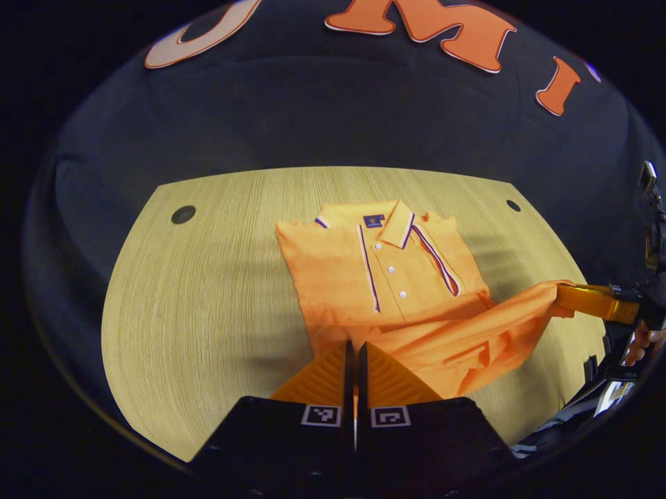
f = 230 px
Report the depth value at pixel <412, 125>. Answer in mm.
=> 410 millimeters
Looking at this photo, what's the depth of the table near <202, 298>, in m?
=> 0.285 meters
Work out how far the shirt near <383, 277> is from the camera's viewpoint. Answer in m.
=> 0.318 meters
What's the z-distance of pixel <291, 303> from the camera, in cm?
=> 29.0 centimeters
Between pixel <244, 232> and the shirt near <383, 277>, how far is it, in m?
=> 0.254 meters
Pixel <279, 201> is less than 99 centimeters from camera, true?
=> yes
